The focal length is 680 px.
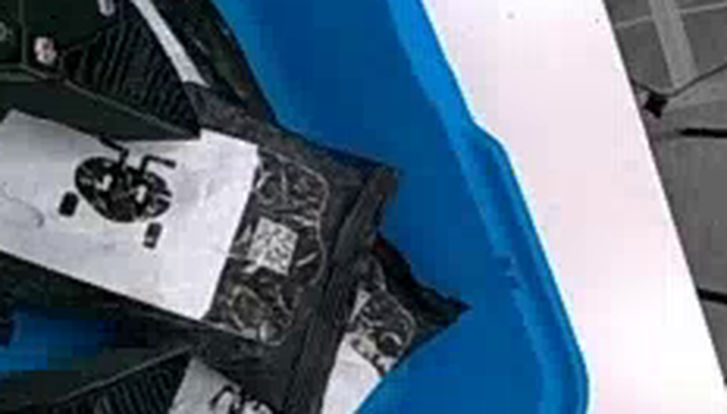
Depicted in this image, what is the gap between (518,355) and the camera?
25.6 centimetres

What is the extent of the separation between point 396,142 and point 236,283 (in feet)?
0.28

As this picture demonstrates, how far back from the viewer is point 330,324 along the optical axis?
0.21 m

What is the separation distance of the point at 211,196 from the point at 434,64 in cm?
8.9

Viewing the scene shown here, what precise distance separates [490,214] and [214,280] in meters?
0.10

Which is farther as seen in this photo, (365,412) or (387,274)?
(365,412)

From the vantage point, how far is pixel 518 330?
0.25 meters

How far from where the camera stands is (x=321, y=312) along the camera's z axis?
0.21 metres

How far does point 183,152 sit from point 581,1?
275 mm

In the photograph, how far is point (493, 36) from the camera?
13.46 inches

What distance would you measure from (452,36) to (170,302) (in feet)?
0.67

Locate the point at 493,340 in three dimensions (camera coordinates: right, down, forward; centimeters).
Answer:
(5.1, 5.2, 26.1)

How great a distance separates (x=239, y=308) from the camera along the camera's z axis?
19.1cm

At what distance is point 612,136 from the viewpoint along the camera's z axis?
1.277 ft

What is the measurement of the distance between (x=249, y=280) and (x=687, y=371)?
348mm

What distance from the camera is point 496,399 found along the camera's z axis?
0.26 meters

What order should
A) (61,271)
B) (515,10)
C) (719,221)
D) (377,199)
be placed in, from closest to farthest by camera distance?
(61,271) < (377,199) < (515,10) < (719,221)

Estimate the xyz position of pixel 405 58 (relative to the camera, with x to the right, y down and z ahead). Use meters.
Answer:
(0.014, -0.049, 0.226)

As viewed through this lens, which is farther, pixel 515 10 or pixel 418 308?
pixel 515 10

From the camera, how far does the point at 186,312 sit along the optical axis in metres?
0.18

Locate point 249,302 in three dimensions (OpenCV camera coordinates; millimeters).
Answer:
(-32, 27, 193)

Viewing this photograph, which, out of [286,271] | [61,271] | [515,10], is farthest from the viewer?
[515,10]
